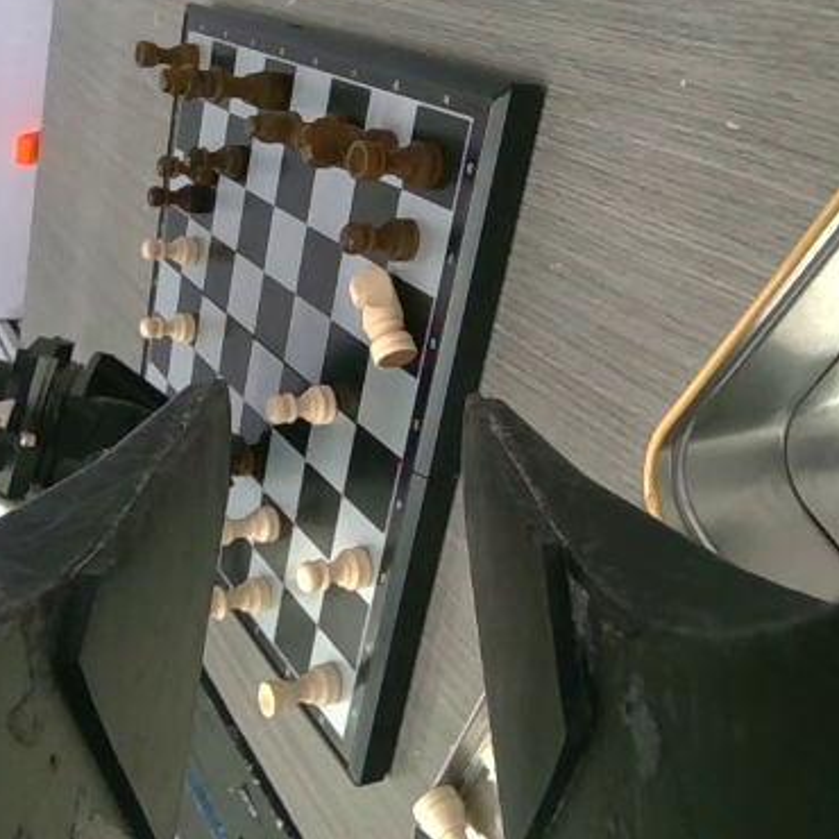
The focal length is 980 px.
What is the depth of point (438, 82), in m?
0.346
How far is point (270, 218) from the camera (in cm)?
45.2
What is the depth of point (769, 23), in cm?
25.4
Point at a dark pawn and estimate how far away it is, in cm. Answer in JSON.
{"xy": [391, 241], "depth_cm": 35.4}
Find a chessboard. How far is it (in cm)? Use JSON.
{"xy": [350, 477], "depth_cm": 39.6}
